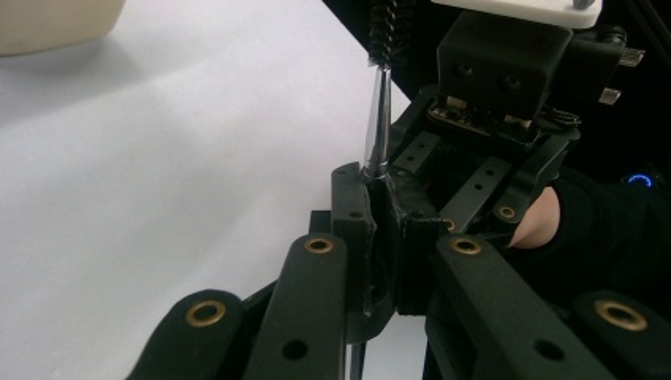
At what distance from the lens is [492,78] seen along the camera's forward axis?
0.140 metres

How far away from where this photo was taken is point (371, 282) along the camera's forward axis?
92 millimetres

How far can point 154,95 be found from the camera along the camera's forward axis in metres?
0.205

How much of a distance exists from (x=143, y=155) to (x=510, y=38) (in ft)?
0.598

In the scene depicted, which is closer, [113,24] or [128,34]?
[113,24]

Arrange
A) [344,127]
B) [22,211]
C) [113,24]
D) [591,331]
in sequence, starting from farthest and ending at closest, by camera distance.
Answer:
1. [344,127]
2. [113,24]
3. [22,211]
4. [591,331]

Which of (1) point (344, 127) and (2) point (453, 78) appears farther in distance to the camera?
(1) point (344, 127)

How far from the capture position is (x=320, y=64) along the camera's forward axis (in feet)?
1.170

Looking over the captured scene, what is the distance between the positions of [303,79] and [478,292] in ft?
0.959

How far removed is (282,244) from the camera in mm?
216

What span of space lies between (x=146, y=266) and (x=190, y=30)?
0.592 ft

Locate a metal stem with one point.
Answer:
(379, 119)

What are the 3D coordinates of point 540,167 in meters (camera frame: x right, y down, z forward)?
(0.081, -0.009, 0.135)

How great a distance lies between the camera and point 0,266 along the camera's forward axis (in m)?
0.126

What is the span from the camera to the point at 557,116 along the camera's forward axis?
157 millimetres

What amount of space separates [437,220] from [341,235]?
23mm

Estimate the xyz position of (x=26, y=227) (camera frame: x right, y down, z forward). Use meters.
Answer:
(-0.123, 0.015, 0.136)

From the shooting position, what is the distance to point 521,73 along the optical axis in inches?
5.17
